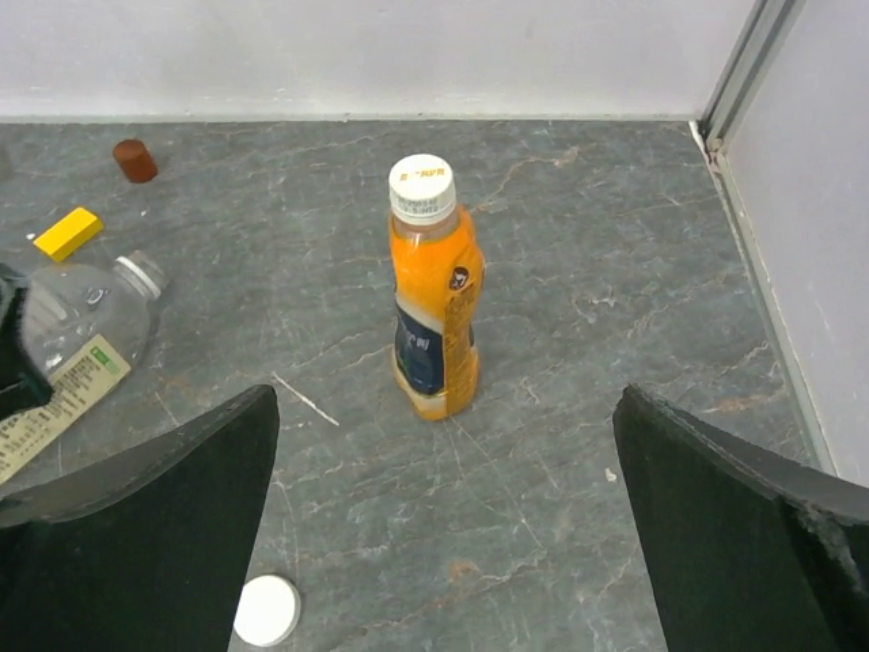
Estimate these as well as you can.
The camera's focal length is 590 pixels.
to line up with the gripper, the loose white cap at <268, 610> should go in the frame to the right.
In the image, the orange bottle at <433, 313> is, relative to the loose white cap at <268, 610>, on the right.
